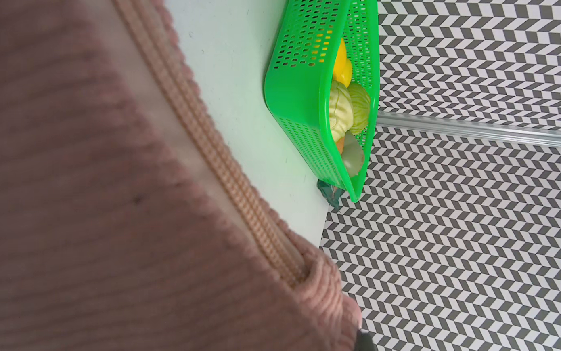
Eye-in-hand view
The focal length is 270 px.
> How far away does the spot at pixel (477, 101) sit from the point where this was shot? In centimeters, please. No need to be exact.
65 centimeters
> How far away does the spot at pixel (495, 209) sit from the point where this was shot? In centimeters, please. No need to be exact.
66 centimeters
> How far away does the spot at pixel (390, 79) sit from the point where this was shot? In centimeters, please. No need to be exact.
69 centimeters
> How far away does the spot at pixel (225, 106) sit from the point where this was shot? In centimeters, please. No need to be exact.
30 centimeters
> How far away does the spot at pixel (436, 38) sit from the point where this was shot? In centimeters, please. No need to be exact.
52 centimeters
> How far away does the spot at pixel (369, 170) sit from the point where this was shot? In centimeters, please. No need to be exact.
82 centimeters
